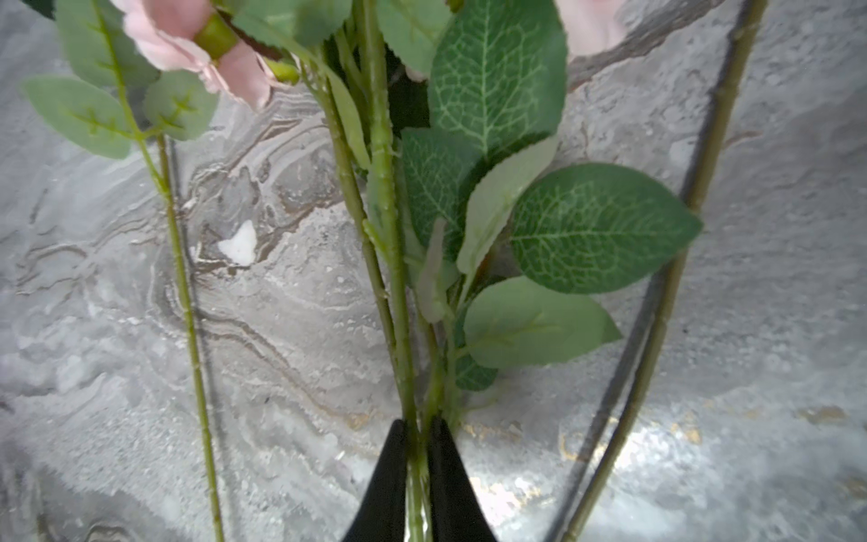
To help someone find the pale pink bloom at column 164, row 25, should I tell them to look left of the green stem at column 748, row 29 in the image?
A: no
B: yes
B
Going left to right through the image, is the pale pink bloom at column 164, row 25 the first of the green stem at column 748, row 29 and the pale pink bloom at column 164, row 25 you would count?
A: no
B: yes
B
